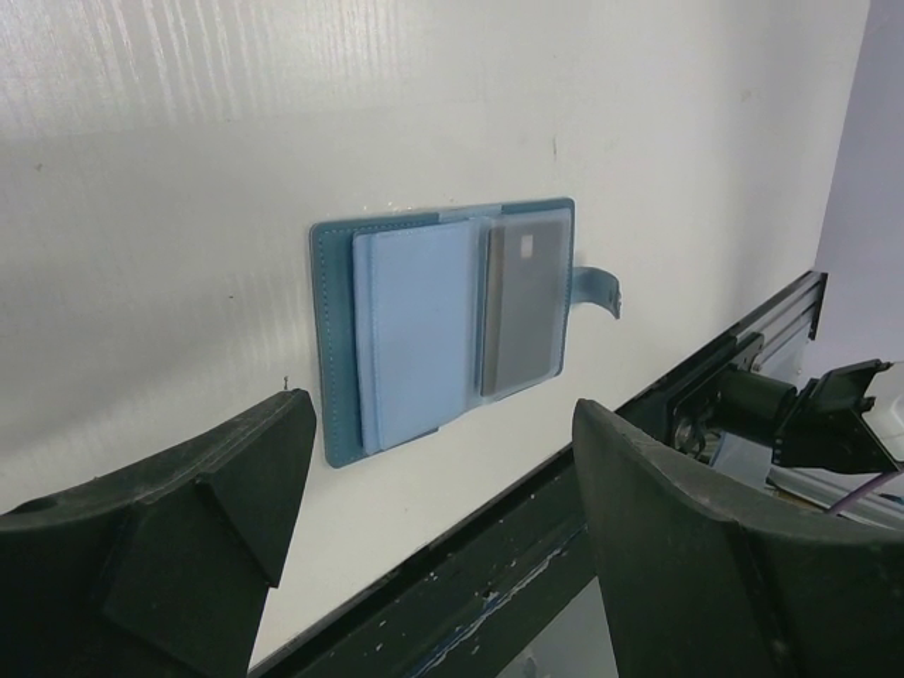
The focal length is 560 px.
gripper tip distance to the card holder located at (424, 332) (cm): 9
